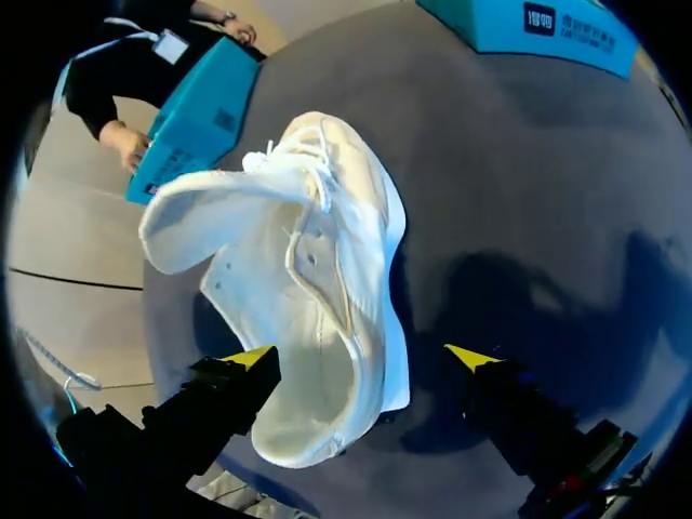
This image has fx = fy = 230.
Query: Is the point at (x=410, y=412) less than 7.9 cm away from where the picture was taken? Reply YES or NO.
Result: NO.
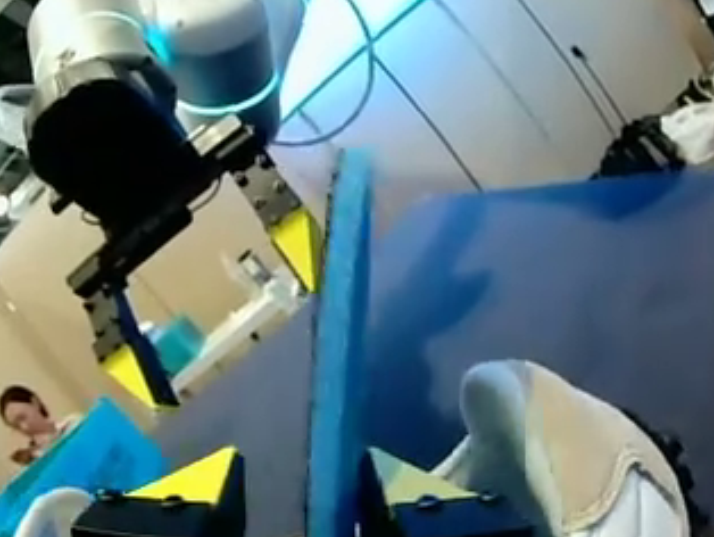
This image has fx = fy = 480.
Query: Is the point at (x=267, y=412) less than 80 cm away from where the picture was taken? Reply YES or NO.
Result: YES.
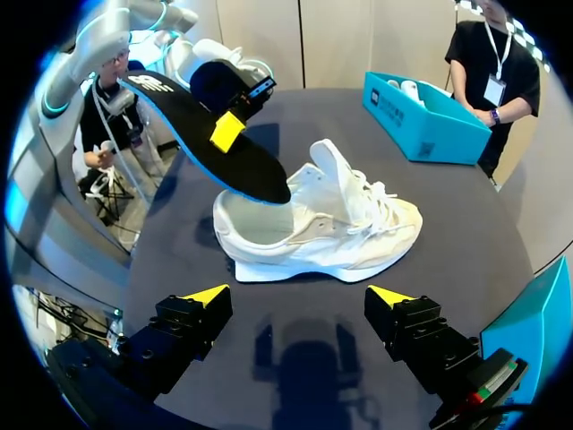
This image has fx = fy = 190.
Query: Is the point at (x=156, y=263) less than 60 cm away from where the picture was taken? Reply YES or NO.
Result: YES.
